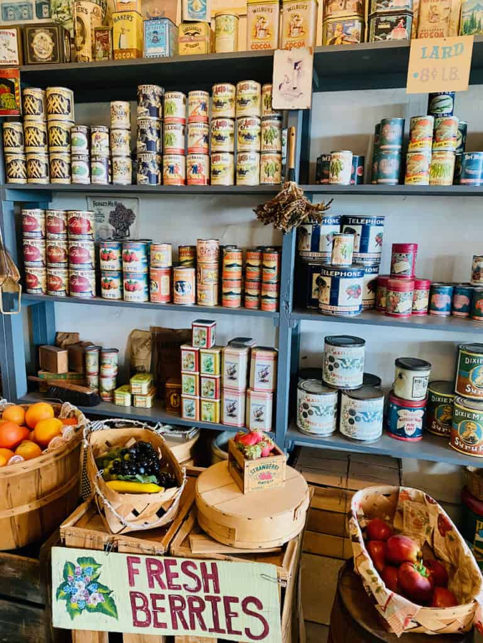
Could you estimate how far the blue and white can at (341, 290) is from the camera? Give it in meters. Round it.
2.42 m
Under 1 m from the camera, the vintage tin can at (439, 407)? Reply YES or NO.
NO
